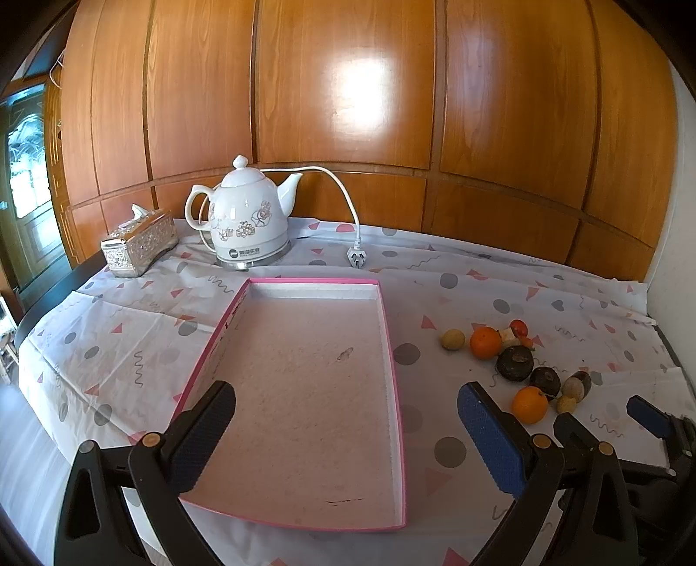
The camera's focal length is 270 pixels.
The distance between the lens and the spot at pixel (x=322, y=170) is 0.513 m.
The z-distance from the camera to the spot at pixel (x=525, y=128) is 0.359 m.
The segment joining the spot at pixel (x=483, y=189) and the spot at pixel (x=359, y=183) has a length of 0.261 m.
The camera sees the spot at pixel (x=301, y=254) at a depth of 0.493 m.
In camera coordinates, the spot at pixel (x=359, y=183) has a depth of 0.515 m.
